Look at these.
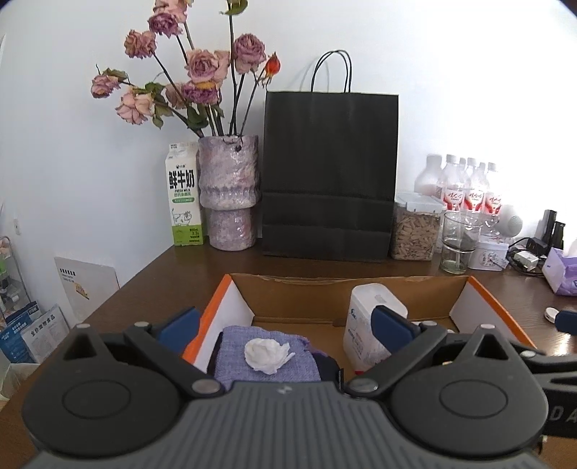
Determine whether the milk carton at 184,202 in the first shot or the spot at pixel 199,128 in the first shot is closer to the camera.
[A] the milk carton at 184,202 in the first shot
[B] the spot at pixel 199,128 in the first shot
B

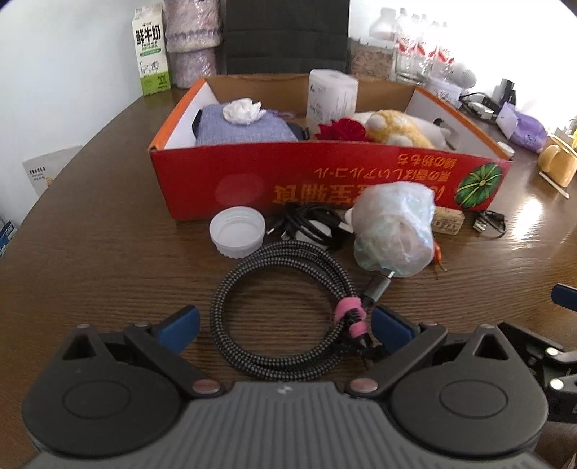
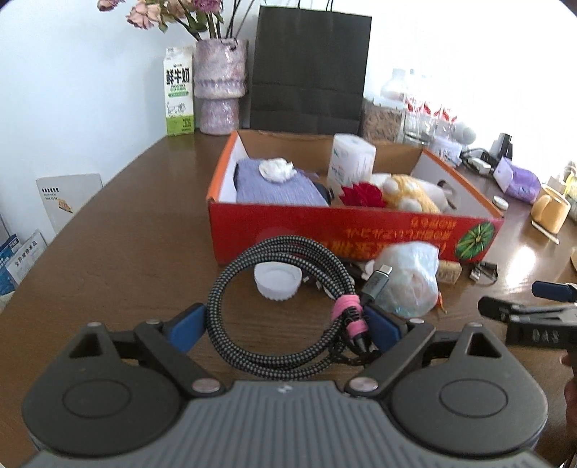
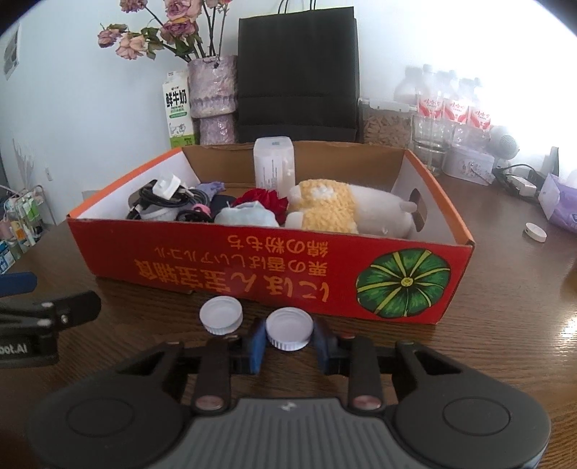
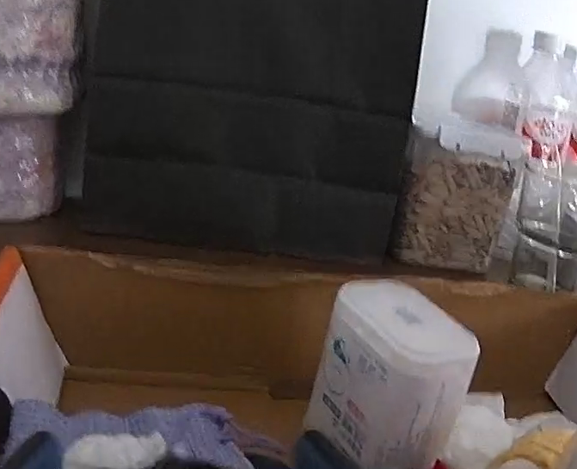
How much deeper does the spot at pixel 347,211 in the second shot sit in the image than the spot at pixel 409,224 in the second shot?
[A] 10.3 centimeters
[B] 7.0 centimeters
B

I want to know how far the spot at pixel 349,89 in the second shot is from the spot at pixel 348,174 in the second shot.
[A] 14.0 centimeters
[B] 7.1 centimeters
A

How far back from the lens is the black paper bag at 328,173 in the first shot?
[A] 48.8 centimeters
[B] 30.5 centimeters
A

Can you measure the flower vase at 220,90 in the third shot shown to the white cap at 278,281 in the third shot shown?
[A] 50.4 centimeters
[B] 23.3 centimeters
A

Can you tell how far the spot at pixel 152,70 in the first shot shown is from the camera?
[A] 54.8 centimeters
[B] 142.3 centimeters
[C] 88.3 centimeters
A

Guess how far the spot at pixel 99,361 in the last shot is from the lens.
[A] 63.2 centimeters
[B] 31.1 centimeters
B

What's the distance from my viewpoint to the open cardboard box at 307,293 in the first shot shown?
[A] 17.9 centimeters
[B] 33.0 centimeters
B

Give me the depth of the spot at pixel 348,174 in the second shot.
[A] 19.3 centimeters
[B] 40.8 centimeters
A

